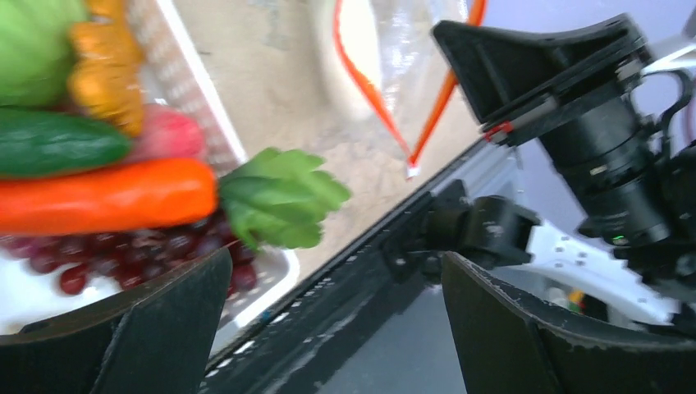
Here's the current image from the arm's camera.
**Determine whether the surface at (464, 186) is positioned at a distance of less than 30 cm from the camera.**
No.

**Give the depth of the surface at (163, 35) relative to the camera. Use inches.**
9.6 in.

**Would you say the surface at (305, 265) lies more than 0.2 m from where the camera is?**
Yes.

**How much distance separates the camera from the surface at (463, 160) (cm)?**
59.0 cm.

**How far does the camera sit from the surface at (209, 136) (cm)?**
27.4 cm.

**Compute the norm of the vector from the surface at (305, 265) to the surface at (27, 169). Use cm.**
27.2 cm.

